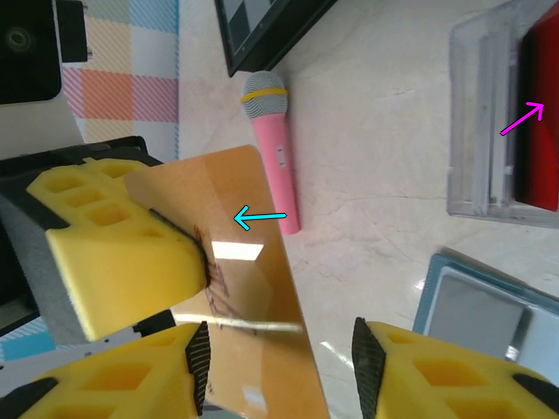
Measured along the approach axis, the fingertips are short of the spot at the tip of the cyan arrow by 0.6cm.
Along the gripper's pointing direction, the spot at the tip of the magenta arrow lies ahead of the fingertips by 9.0cm.
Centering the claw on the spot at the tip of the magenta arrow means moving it 11.7cm right and 4.8cm up.
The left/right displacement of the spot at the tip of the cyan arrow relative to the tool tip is 1.1cm left.
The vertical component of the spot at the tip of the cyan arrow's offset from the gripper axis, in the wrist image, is 3.4cm up.
